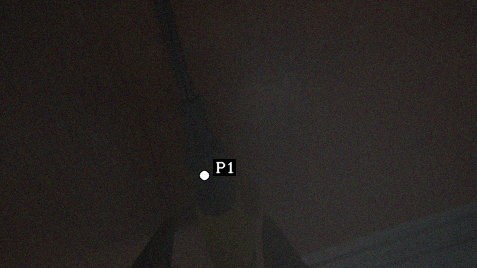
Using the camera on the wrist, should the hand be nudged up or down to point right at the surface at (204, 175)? up
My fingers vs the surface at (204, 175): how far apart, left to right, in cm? 0.6 cm left
